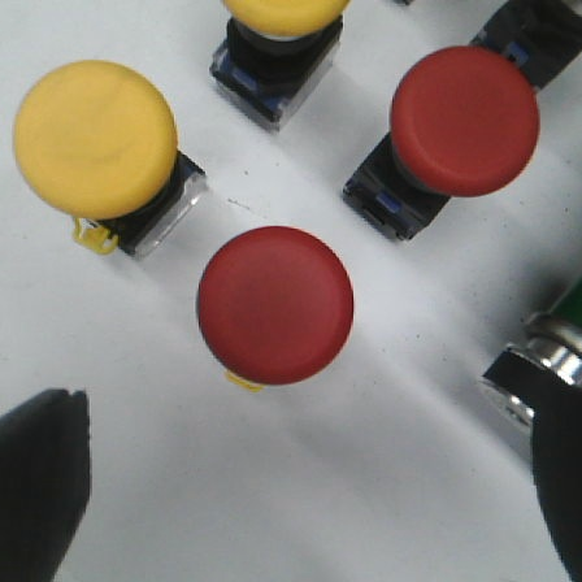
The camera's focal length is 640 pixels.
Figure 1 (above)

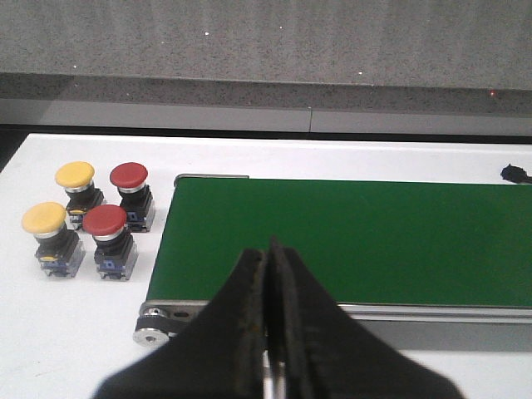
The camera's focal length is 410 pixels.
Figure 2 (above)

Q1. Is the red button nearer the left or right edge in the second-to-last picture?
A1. right

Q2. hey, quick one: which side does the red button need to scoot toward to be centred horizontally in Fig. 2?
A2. right

